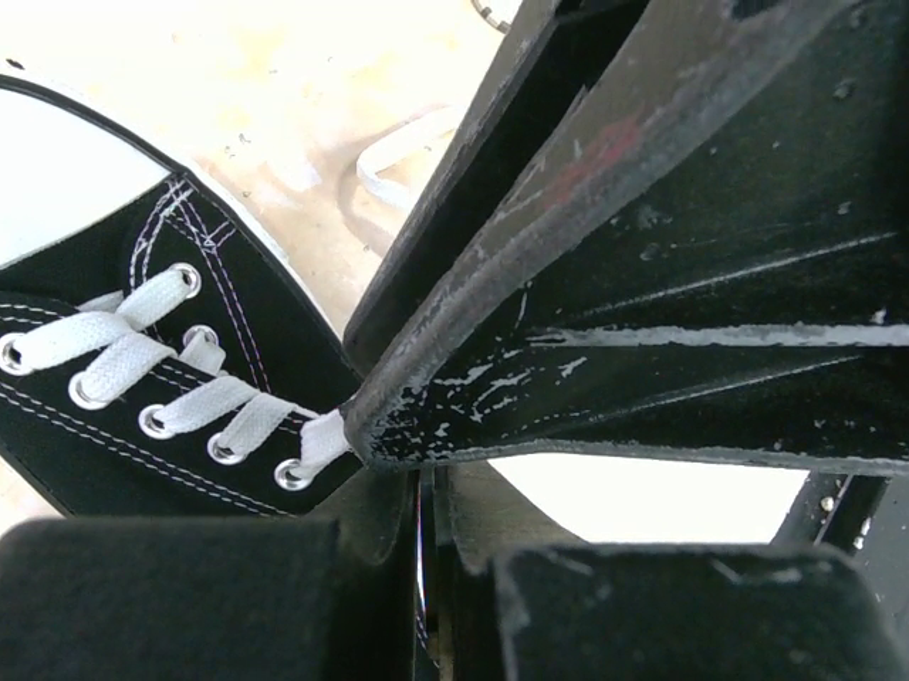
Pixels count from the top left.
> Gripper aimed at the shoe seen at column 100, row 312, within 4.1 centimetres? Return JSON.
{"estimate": false}
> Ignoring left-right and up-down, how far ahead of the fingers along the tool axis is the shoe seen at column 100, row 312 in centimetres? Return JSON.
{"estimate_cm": 1.3}
